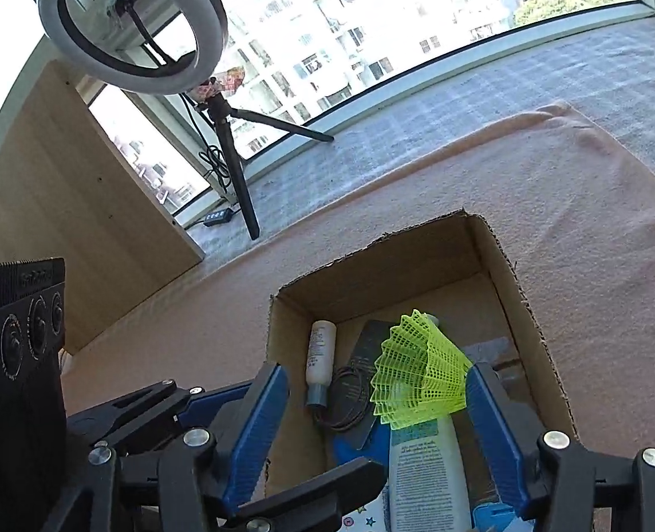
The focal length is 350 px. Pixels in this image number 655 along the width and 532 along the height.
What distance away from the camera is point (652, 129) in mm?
227

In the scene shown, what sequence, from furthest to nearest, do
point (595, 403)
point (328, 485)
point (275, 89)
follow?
point (275, 89), point (595, 403), point (328, 485)

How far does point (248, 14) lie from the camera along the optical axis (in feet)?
1.414

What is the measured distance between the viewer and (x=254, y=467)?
0.081m

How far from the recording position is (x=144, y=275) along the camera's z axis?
1.800ft

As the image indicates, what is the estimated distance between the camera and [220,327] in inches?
15.95

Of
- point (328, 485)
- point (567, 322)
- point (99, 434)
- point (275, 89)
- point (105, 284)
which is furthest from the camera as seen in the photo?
point (105, 284)

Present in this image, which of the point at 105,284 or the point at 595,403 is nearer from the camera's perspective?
the point at 595,403

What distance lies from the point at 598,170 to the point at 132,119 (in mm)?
651

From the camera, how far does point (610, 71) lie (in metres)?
0.301

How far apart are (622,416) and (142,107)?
25.31 inches

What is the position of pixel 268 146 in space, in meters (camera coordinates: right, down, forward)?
(-0.105, -0.205, 0.581)

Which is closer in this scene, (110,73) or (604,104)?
(604,104)

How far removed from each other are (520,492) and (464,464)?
5.57 inches

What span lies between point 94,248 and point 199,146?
0.825 feet

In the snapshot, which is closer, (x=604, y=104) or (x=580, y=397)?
(x=580, y=397)

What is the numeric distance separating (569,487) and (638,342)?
185 millimetres

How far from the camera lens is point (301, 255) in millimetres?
392

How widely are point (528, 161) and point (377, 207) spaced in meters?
0.165

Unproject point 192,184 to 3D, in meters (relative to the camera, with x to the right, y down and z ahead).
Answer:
(-0.256, -0.151, 0.617)

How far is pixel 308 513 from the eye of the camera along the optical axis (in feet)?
0.286

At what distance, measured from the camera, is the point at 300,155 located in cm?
55.2

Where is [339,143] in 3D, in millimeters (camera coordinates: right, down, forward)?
(15, -181, 503)
